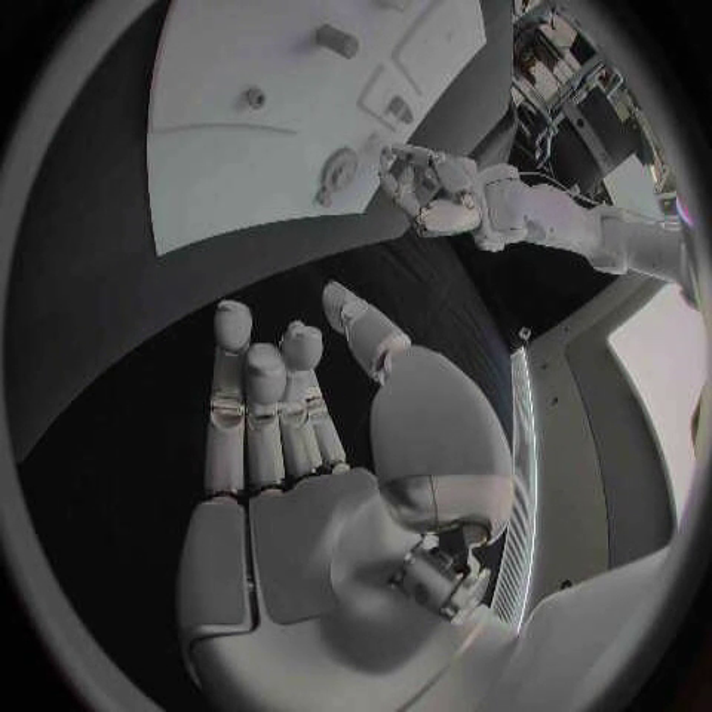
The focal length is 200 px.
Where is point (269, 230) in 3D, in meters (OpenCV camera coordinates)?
(-0.117, -0.145, 0.256)

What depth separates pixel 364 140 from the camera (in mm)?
221

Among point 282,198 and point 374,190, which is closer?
point 282,198

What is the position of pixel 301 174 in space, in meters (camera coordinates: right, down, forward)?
(-0.059, -0.178, 0.205)

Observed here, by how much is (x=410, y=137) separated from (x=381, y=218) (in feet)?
0.754

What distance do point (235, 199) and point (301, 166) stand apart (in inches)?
3.37

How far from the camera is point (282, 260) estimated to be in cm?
33.0

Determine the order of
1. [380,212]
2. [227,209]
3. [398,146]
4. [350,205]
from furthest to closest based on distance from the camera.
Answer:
[380,212] > [350,205] > [398,146] > [227,209]

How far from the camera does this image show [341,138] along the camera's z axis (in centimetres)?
19.8

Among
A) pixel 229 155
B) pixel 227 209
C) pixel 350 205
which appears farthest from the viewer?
pixel 350 205

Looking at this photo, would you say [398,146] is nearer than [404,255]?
Yes

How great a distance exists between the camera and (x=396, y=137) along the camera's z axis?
0.830ft

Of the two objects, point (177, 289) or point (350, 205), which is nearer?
point (177, 289)

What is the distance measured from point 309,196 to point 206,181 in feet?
0.487

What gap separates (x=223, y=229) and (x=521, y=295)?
4.903 metres

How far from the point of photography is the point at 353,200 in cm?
33.3

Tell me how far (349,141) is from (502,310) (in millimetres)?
4852

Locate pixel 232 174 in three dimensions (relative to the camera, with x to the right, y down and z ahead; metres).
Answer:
(-0.112, -0.138, 0.142)

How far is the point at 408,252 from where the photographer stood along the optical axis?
66.43 inches

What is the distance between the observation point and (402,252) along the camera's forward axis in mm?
1601

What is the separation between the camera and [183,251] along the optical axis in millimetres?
164

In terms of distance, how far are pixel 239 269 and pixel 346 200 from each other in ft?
0.669

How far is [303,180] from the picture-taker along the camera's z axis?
214 millimetres
